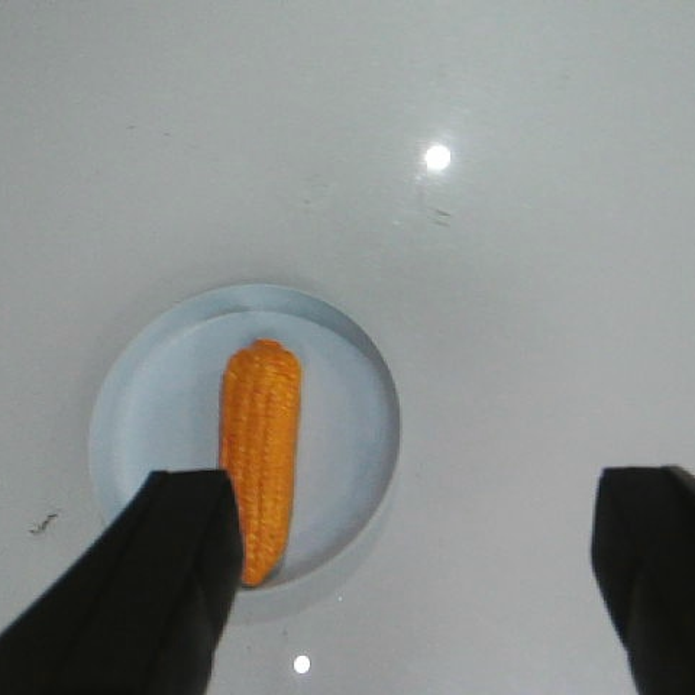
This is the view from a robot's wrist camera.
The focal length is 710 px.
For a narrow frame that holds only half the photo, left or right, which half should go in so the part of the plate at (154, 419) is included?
left
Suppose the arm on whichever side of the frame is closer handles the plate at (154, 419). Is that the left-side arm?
yes
